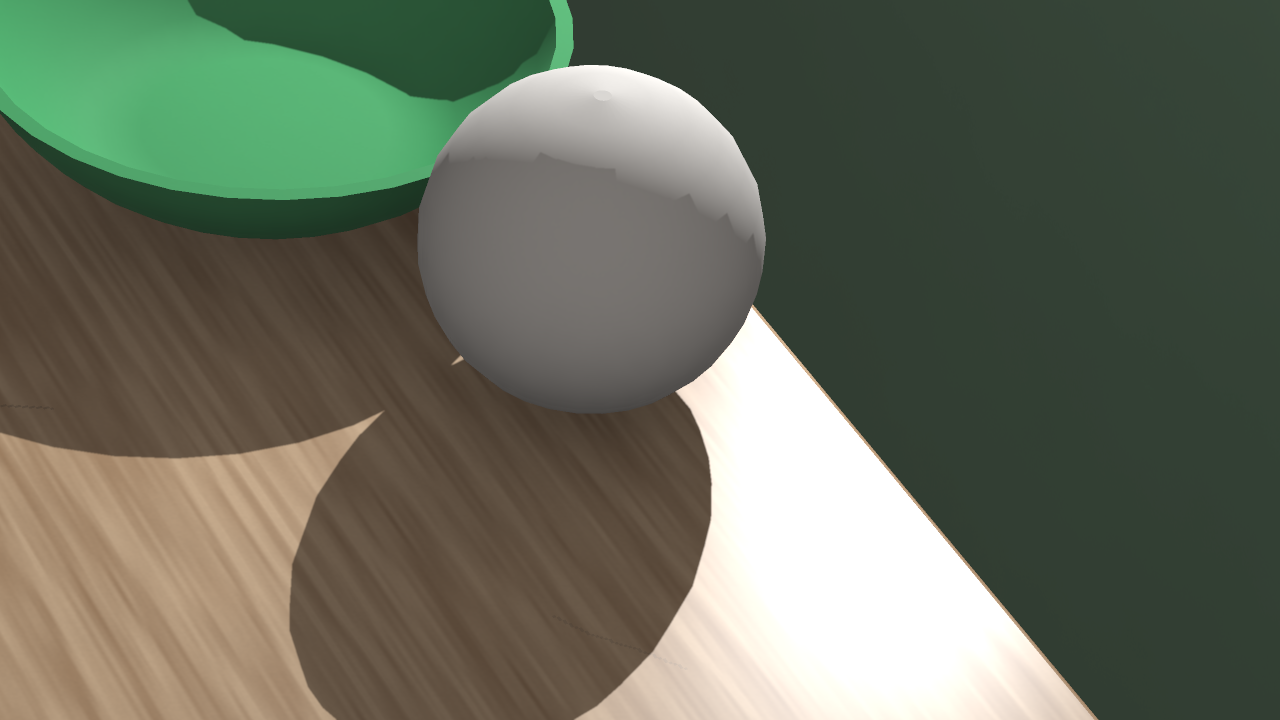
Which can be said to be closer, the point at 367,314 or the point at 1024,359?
the point at 367,314

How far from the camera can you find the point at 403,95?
79.8cm

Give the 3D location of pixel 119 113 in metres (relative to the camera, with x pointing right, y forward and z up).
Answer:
(-0.092, 0.788, 0.044)

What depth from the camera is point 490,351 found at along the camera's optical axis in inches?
28.04

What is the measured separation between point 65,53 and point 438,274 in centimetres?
11.1

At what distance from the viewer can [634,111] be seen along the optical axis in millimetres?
708

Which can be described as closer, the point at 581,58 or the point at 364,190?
the point at 364,190

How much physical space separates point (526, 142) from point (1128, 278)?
1.764 ft

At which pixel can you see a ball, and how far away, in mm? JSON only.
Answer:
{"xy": [591, 239], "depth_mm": 698}

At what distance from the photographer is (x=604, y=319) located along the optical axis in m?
0.702

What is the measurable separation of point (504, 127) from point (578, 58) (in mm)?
815

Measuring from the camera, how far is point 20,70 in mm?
776

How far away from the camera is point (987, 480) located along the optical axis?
1322 mm

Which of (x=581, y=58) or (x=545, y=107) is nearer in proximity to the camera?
(x=545, y=107)

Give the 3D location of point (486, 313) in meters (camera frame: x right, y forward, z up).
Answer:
(-0.024, 0.707, 0.007)

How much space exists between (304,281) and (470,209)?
62mm

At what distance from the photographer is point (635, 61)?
1480 mm

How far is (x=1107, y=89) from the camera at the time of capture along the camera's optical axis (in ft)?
3.960
